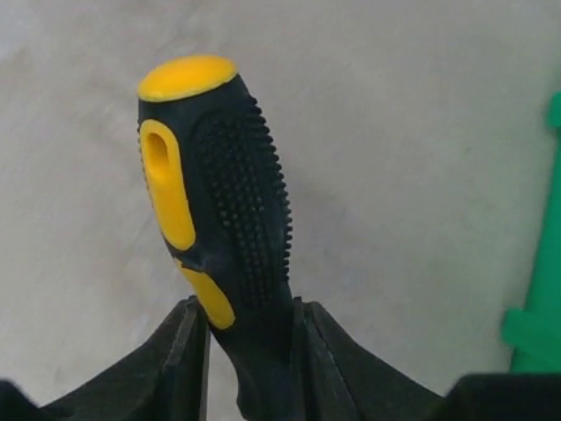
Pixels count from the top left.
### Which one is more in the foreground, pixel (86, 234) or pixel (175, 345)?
pixel (175, 345)

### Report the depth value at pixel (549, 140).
about 0.242 metres

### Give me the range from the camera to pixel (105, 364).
about 0.199 metres

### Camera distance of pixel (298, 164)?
about 0.212 metres

